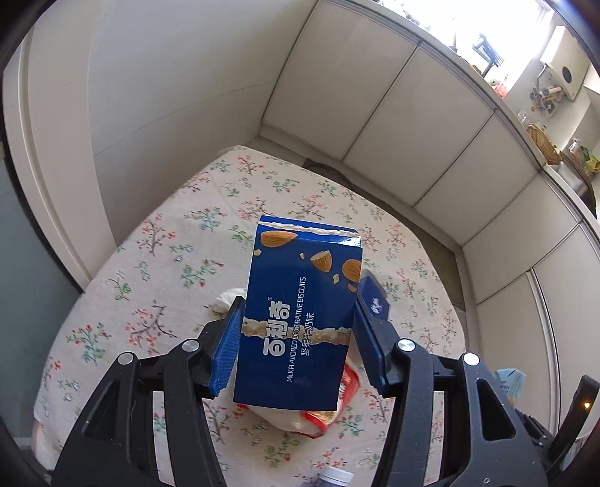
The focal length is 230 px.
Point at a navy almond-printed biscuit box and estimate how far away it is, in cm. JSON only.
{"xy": [300, 318], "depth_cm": 10.3}
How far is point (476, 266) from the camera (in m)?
0.881
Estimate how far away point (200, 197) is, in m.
0.310
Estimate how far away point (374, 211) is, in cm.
45.4
